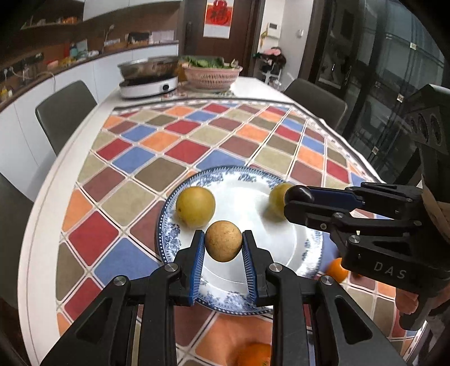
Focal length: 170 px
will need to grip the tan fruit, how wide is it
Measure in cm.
About 2.4 centimeters across.

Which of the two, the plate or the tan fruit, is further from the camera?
I think the plate.

